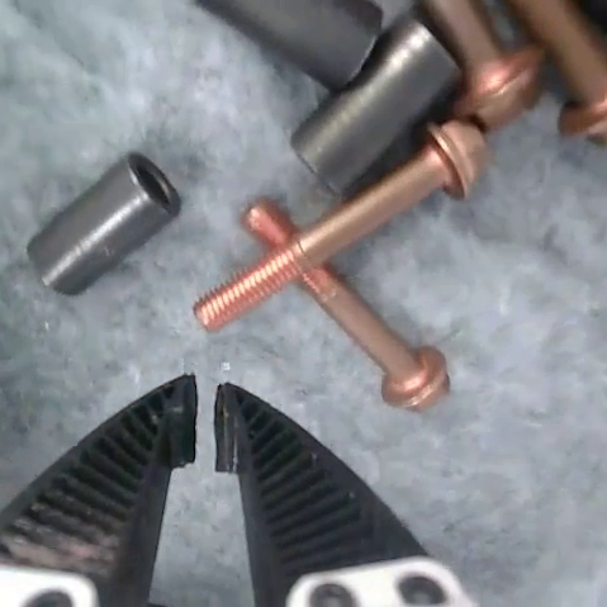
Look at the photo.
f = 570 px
The real width of the loose dark sleeve is roughly 1.7 cm.
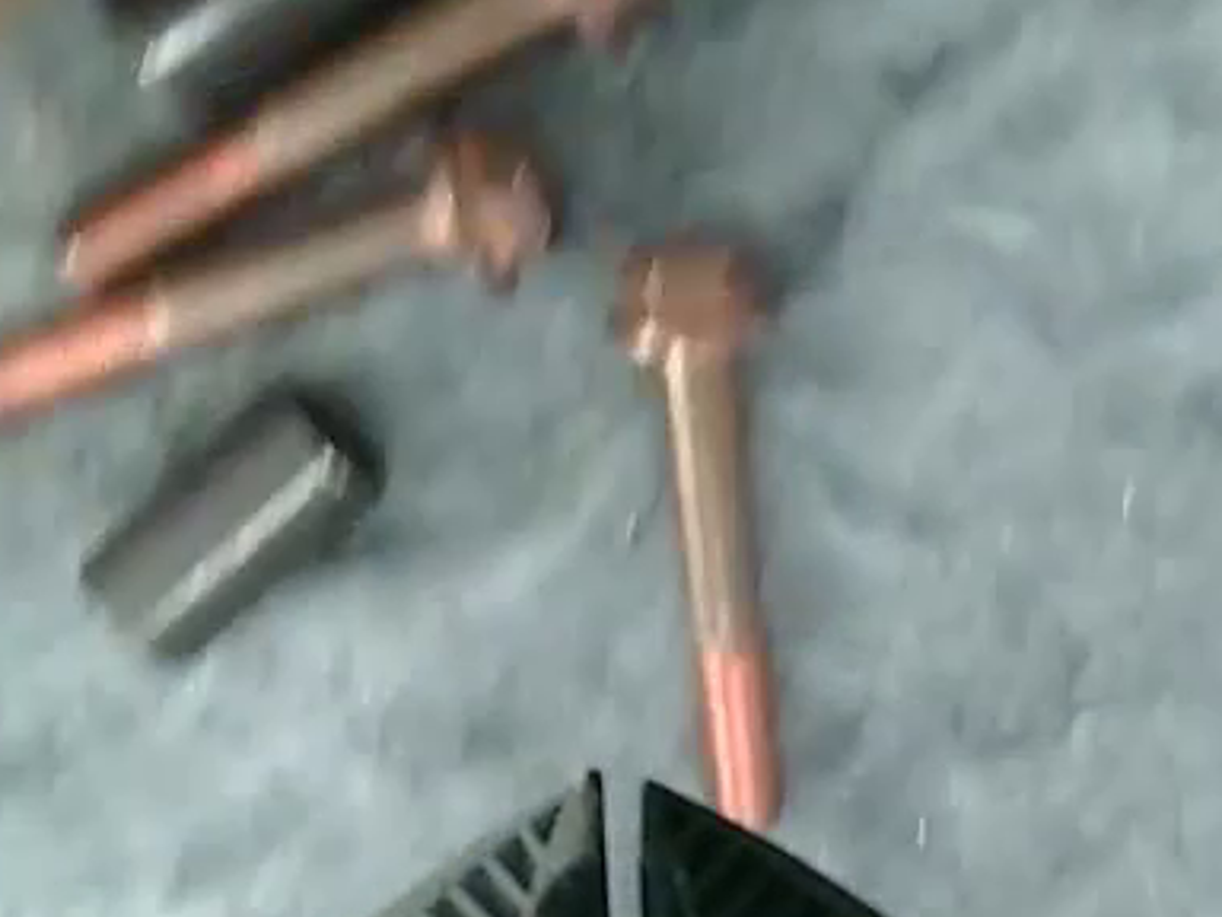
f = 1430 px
The real width of the dark sleeve is roughly 1.8 cm.
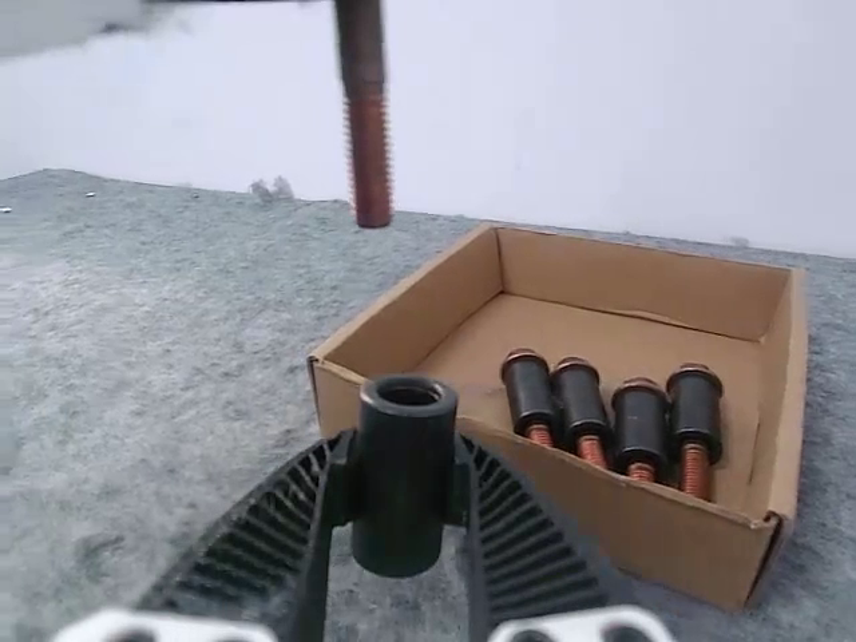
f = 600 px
The real width of the sleeve is roughly 1.9 cm.
